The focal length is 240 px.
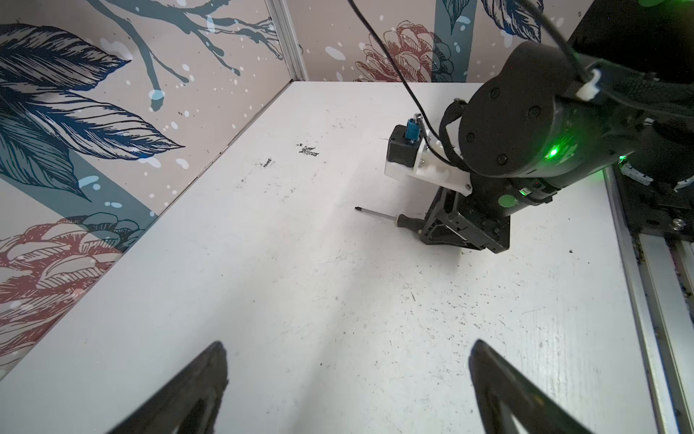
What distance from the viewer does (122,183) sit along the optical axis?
462 mm

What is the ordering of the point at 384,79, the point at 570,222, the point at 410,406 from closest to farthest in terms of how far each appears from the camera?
1. the point at 410,406
2. the point at 570,222
3. the point at 384,79

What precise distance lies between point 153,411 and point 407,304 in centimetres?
26.7

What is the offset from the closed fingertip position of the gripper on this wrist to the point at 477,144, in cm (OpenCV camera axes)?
(8.9, -9.3, 6.9)

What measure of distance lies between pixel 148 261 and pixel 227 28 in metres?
0.525

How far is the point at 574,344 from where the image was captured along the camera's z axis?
0.785ft

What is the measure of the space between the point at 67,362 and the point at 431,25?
2.855ft

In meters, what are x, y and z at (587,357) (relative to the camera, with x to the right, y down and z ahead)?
(0.230, 0.130, 0.232)

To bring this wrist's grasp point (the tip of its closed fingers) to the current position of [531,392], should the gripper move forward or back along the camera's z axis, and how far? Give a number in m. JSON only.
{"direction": "back", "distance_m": 0.027}

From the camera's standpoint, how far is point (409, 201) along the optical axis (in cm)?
38.6

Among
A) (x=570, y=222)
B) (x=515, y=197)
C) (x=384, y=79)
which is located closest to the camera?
(x=515, y=197)

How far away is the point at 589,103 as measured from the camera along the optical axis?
135mm

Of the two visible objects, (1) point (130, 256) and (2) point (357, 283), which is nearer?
(2) point (357, 283)

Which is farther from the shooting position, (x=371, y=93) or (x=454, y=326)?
(x=371, y=93)

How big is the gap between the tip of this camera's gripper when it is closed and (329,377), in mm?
206

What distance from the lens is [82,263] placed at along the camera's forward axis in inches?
16.84

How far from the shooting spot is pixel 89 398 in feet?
0.988

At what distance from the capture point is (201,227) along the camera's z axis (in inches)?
17.51

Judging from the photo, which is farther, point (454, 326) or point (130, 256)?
point (130, 256)

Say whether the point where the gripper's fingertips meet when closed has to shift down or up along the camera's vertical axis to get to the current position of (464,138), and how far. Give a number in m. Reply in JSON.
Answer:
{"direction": "up", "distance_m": 0.099}

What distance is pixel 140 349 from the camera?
1.071ft

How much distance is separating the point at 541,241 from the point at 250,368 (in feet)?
1.262

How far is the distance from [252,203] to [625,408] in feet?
1.682

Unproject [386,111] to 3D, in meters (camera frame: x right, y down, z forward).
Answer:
(0.095, -0.212, 0.554)

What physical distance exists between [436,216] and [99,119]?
1.866ft

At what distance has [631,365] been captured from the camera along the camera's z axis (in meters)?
0.222

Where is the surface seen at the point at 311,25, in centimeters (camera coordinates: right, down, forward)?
(-9.5, -48.9, 68.5)
